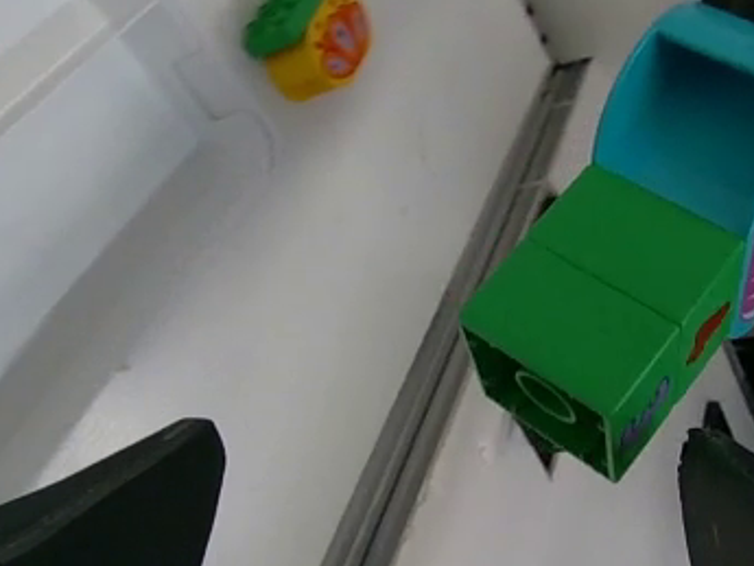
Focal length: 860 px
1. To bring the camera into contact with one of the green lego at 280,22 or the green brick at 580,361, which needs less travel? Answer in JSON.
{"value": "the green brick"}
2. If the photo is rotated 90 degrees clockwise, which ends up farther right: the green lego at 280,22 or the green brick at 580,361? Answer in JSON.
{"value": "the green lego"}
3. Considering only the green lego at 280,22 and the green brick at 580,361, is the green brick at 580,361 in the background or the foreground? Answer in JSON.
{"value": "the foreground"}
